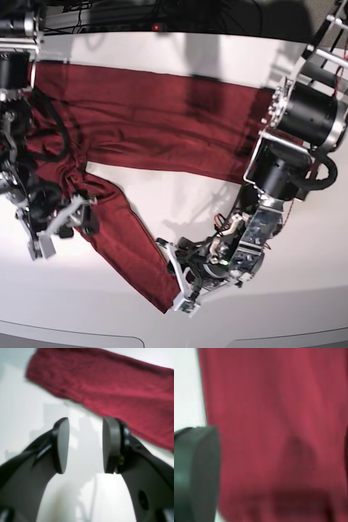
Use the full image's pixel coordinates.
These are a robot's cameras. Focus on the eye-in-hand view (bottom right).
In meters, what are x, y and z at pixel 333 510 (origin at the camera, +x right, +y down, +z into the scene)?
(0.052, 0.054, 0.202)

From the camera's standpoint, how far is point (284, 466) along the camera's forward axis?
0.220 metres

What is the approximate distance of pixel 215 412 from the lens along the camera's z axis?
0.249 metres

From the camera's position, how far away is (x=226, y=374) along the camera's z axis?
25.9cm

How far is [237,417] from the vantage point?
243 millimetres

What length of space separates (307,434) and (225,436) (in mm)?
66

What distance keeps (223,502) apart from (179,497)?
0.147 meters

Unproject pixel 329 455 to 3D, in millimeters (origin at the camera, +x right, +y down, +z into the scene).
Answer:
(51, 16, 215)

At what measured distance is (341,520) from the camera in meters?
0.199

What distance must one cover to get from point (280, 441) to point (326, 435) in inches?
1.40

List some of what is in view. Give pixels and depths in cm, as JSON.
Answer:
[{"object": "sleeve fabric", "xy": [282, 426], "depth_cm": 23.2}]

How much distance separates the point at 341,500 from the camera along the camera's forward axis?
0.204m

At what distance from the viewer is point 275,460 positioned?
22.4cm

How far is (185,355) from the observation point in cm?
27.6
